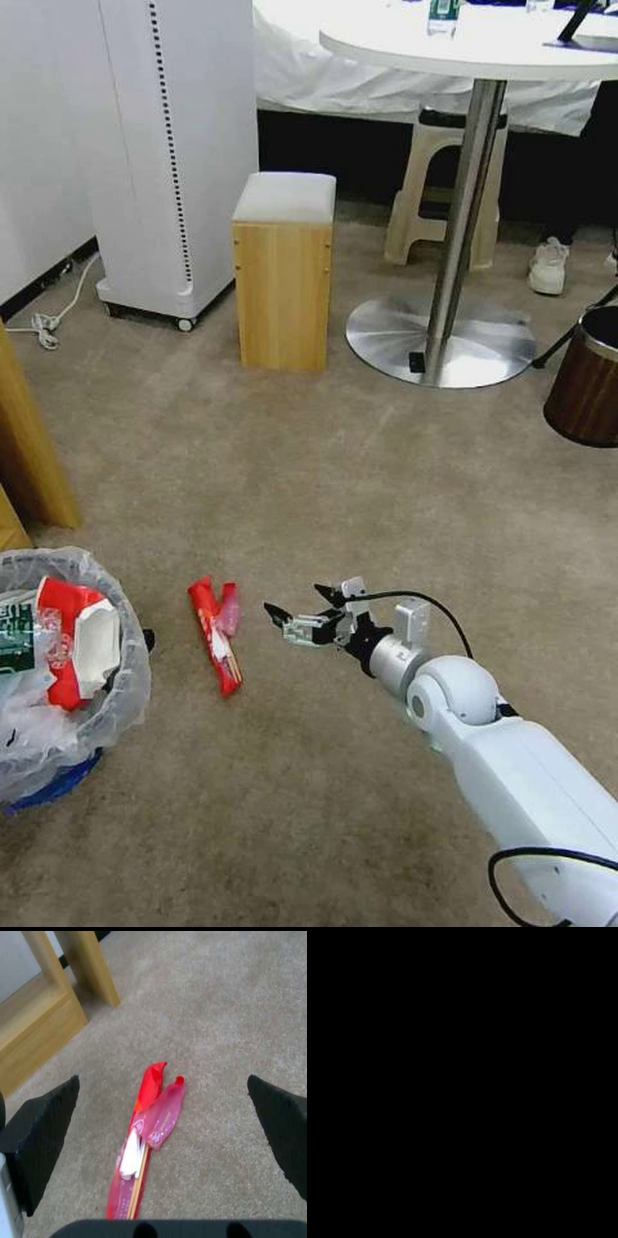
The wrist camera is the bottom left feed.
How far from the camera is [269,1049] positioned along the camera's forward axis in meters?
0.390

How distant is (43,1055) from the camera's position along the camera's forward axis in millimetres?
611

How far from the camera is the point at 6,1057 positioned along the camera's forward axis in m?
0.555

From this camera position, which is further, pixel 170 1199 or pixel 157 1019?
pixel 157 1019

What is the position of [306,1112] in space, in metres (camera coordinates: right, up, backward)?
(0.062, -0.008, -0.085)

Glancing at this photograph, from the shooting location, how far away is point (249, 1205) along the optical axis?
0.272 metres

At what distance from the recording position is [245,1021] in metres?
0.450

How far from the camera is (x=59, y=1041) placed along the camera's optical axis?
62.8 cm

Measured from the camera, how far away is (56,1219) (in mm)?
355

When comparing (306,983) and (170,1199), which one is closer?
(170,1199)

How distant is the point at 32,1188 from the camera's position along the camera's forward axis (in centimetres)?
7.7

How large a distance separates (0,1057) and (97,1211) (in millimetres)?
439

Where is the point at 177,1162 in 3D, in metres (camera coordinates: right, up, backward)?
(0.039, -0.094, -0.335)

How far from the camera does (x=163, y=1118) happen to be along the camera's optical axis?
0.345m

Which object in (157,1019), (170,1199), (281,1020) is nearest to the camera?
(170,1199)

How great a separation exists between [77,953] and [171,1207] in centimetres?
66.2

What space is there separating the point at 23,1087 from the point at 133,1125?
42.8cm

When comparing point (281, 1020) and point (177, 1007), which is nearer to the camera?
point (281, 1020)

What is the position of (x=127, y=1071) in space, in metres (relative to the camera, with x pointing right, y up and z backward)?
(-0.063, 0.022, -0.491)

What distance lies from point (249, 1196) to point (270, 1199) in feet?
0.082

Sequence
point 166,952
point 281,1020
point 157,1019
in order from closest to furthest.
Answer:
point 281,1020 < point 157,1019 < point 166,952

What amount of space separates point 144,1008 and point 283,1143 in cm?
56.1

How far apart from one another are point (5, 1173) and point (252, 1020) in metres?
0.473
